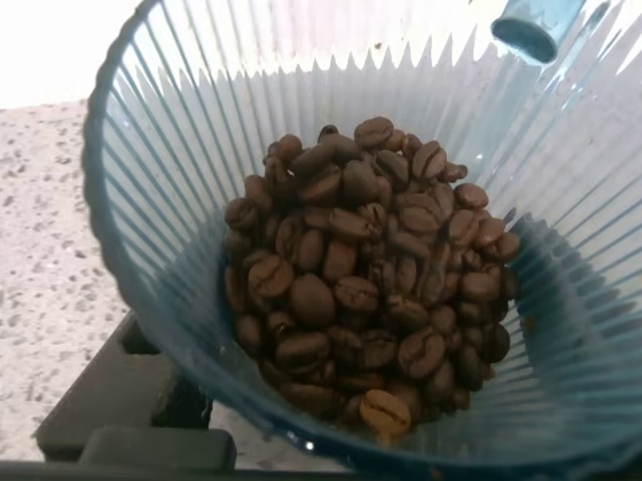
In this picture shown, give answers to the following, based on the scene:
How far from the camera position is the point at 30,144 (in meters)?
0.179

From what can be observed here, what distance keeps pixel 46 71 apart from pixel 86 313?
0.106 m

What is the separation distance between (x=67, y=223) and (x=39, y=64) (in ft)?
0.230

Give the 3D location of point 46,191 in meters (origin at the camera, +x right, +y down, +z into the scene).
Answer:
(-0.105, -0.019, 0.169)

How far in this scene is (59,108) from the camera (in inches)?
7.37

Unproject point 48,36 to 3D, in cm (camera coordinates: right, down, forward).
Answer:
(-10.5, -7.9, 17.1)

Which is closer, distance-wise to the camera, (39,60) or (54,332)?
(54,332)

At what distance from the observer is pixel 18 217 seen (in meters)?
0.164

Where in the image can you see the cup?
(432,229)

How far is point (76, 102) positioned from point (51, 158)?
0.030 m

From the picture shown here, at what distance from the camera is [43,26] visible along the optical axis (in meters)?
0.168

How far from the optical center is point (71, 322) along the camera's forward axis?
147 mm

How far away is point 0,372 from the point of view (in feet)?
0.456

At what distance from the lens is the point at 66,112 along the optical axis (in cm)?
18.7

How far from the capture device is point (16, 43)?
17.0 centimetres
